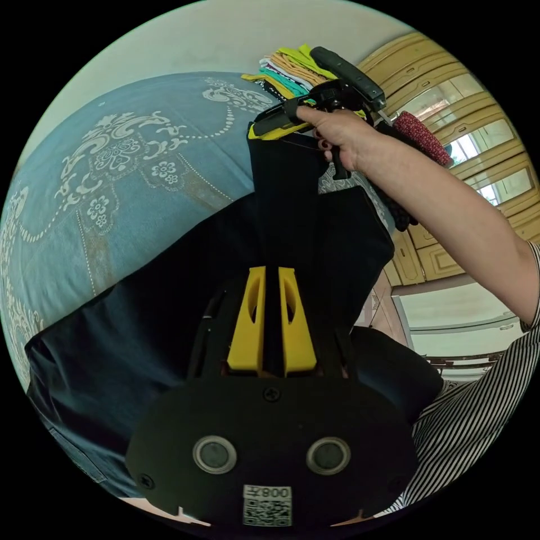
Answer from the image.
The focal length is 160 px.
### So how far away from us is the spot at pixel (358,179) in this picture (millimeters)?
515 mm

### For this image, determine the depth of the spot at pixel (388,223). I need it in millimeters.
546 mm

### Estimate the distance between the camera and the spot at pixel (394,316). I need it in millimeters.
1780 mm

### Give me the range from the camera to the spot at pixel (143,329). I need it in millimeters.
152 mm

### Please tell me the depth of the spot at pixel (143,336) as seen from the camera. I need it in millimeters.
150 mm

